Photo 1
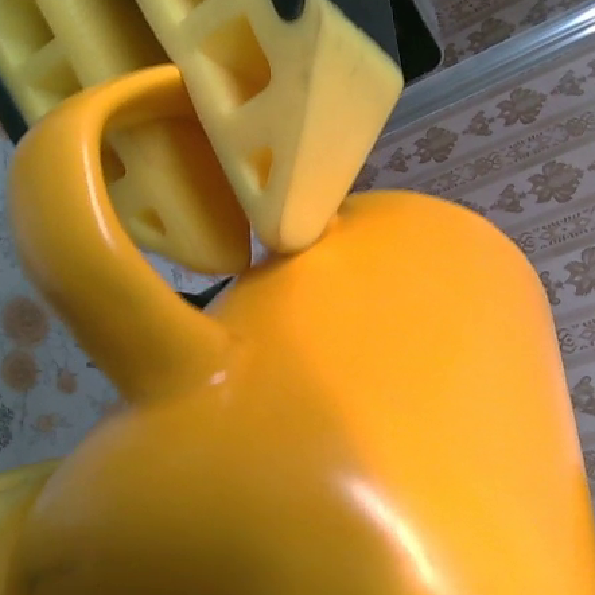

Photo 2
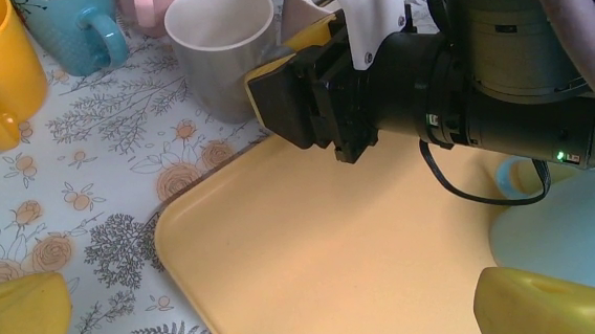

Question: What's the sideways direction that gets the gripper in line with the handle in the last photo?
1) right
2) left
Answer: 2) left

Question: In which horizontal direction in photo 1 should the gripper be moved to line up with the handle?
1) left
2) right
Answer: 1) left

